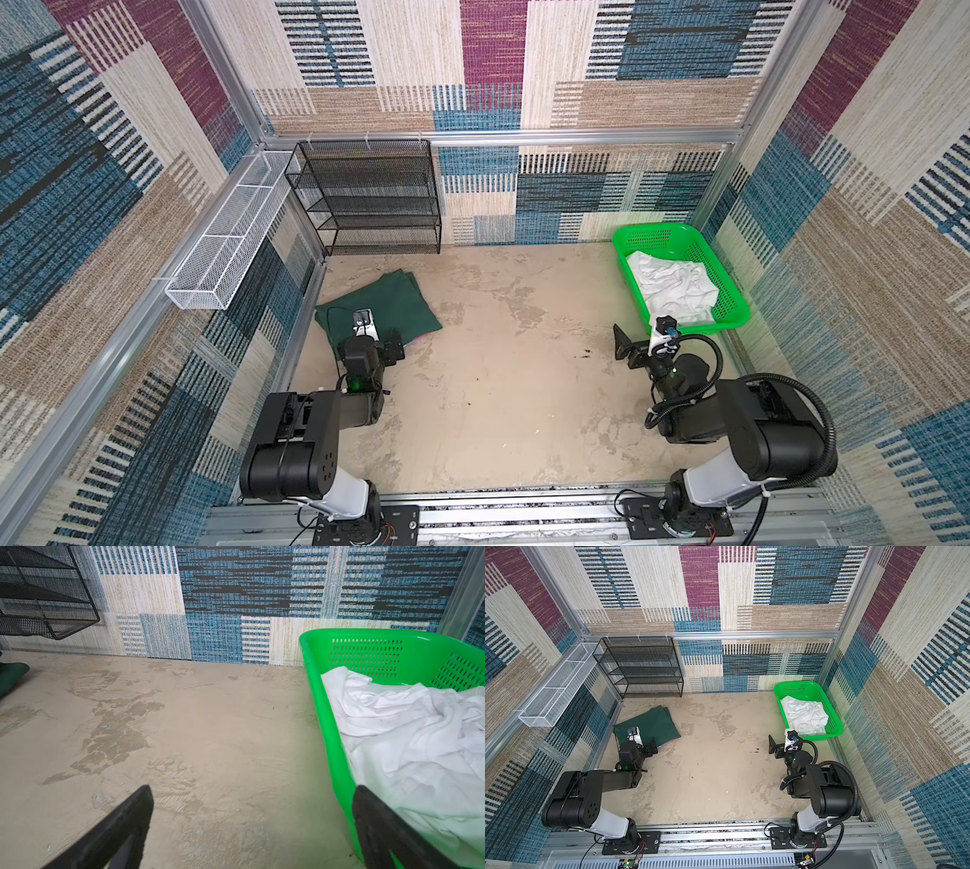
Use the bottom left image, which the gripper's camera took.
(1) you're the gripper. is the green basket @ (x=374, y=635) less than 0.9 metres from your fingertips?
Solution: Yes.
